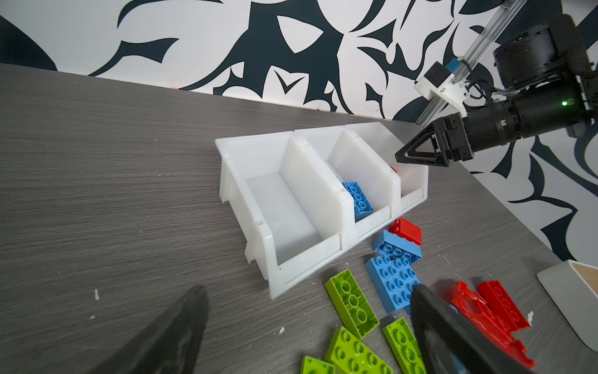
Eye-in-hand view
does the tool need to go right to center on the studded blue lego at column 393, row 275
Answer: yes
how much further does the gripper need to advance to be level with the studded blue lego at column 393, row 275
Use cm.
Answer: The studded blue lego at column 393, row 275 is 14.2 cm ahead.
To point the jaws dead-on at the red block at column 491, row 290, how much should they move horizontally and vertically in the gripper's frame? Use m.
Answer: It's 0.303 m right and 0.216 m down in the gripper's frame.
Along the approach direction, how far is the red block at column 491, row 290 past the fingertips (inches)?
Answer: I'd say 6.4 in.
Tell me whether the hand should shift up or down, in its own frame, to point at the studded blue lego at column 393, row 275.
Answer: Move the gripper down.
